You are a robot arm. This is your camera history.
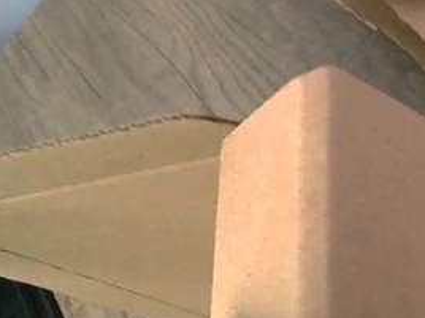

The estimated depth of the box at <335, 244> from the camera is 90 mm.
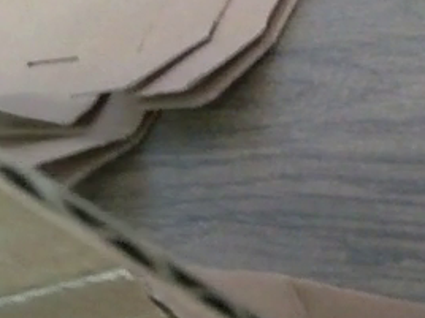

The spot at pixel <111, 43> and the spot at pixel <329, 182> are 223 mm apart.
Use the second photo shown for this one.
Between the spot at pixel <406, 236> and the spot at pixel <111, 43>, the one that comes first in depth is the spot at pixel <406, 236>.
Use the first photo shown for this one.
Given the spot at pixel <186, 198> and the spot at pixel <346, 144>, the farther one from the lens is the spot at pixel <186, 198>.
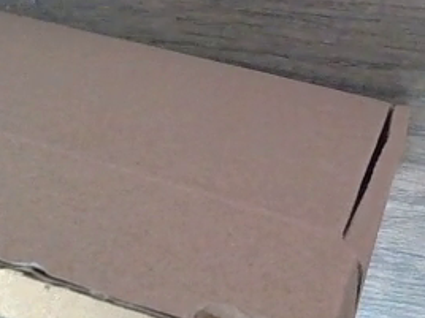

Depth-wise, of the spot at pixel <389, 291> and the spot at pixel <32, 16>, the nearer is the spot at pixel <389, 291>.
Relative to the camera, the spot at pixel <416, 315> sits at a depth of 225 mm.
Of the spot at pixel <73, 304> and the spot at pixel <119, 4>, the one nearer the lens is the spot at pixel <73, 304>.
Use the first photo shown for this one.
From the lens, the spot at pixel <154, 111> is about 496 mm away.
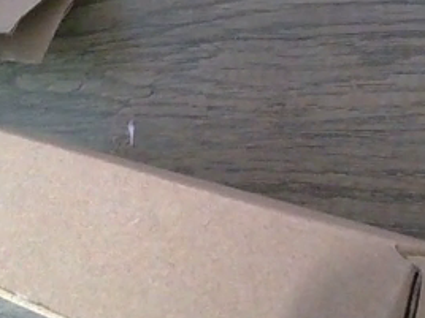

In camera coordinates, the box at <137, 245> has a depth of 121 mm.
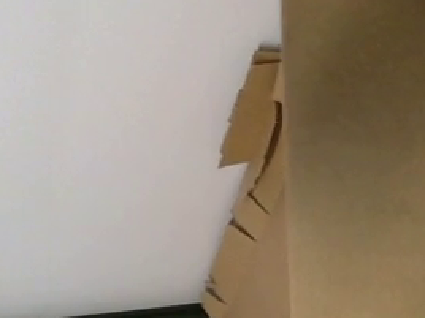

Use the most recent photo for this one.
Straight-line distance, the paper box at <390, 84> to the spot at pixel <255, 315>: 838 mm.
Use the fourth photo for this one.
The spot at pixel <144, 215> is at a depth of 123 mm.
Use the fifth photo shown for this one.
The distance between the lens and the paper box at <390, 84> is 90 mm.
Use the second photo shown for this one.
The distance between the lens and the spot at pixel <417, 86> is 245 mm.
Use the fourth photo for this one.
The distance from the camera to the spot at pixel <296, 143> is 255 mm.
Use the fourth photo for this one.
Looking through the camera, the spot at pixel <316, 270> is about 103 mm away.
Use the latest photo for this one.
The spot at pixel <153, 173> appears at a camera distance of 832 mm.
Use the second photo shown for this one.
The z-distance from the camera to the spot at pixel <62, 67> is 437 mm.
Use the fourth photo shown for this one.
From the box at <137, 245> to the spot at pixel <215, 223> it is 16 mm.
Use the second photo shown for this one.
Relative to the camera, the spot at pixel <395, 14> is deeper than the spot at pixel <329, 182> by 37 mm.
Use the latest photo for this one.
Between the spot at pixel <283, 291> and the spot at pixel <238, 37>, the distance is 335 mm.
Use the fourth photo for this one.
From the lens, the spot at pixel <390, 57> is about 236 mm away.
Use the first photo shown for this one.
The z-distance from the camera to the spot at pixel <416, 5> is 324 mm.
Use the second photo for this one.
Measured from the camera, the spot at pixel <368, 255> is 212 mm away.
